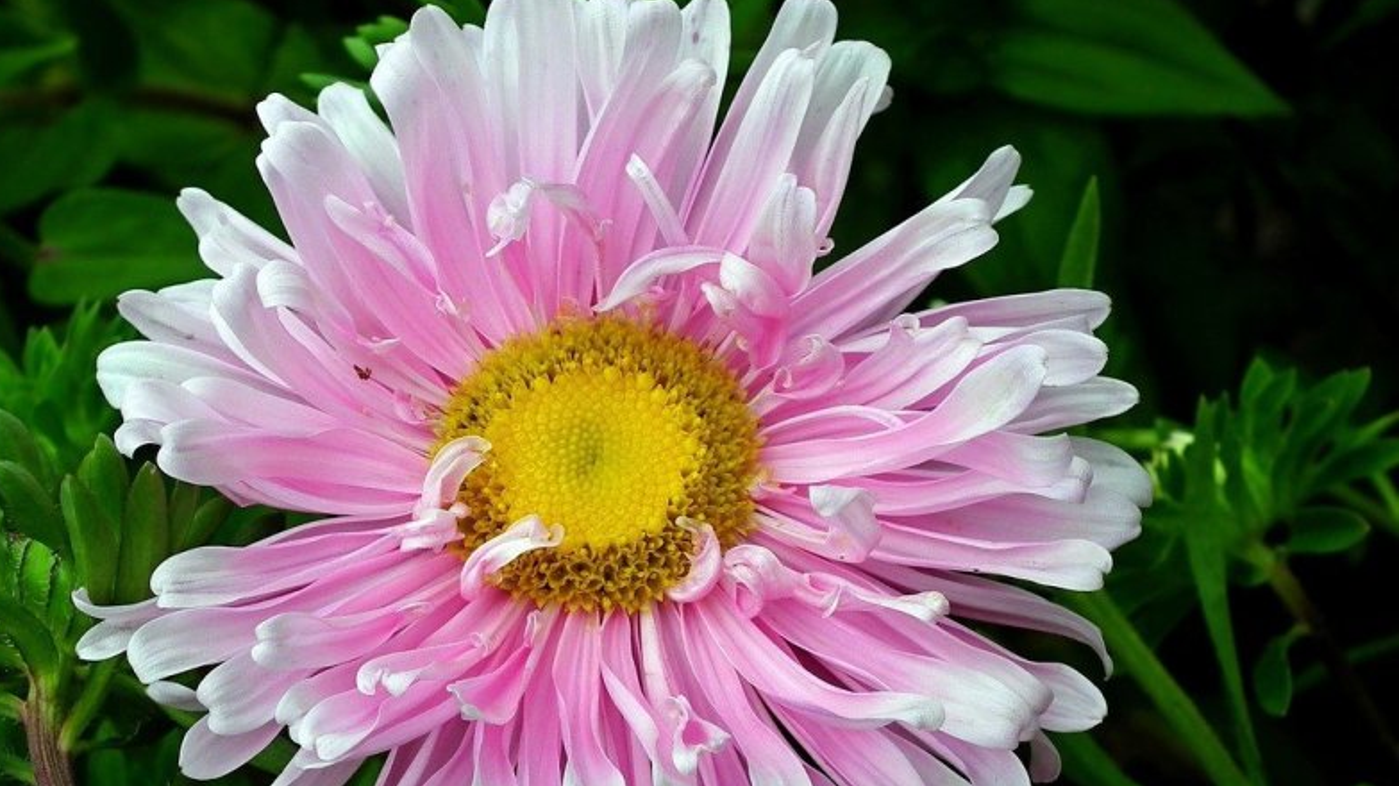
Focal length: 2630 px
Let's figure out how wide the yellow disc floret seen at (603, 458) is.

The yellow disc floret seen at (603, 458) measures 23 mm across.

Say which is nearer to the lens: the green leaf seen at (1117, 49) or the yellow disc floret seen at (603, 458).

Of the yellow disc floret seen at (603, 458) and the green leaf seen at (1117, 49), the one nearer the lens is the yellow disc floret.

